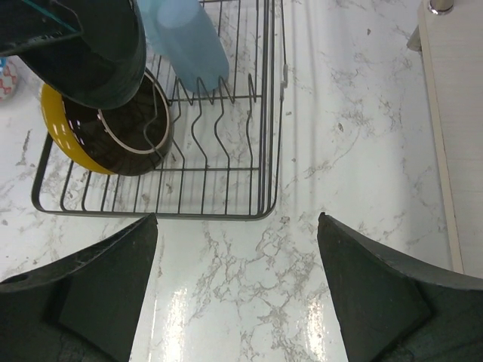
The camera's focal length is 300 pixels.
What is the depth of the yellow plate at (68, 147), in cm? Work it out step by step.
Real size ≈ 9.7 cm
Edges: (41, 94), (93, 171)
Size in pixels = √((93 − 41)² + (171 − 94)²) = 93 px
Depth = focal length × real size / size in pixels = 300 × 9.7 / 93 = 31.3 cm
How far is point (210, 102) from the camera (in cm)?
44.3
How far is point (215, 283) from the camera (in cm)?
35.8
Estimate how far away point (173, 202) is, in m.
0.398
